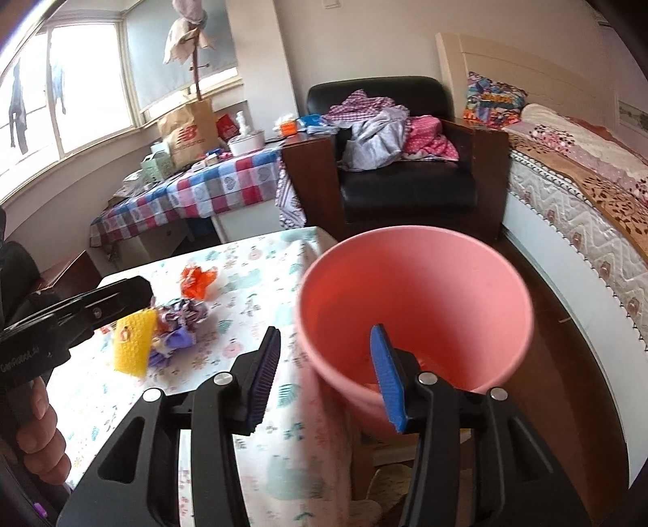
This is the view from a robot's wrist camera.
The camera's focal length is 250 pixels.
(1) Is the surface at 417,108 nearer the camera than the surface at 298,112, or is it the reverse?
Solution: The surface at 417,108.
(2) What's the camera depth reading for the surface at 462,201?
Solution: 87.7 cm.
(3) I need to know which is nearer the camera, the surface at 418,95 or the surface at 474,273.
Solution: The surface at 474,273.
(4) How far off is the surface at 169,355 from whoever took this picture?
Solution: 24.2 cm.
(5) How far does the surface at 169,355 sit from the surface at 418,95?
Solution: 153.8 cm.
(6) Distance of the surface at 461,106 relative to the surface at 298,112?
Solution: 101.0 cm.
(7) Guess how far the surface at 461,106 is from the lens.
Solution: 109.7 cm.
